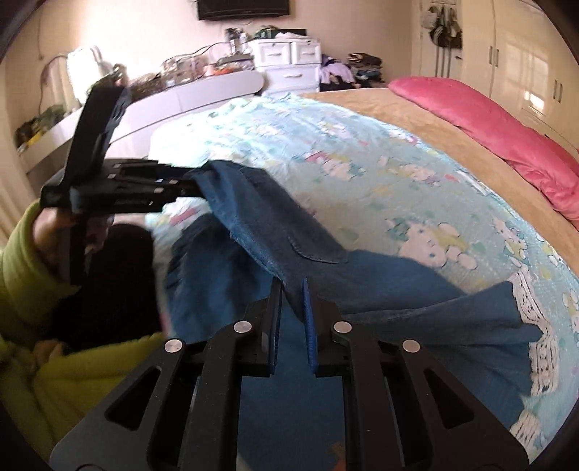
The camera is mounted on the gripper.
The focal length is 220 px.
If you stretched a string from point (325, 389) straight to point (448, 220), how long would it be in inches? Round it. 12 in
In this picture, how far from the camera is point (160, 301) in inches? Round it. 9 in
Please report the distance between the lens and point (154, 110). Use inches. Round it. 42 in
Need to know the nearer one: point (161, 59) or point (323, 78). point (161, 59)
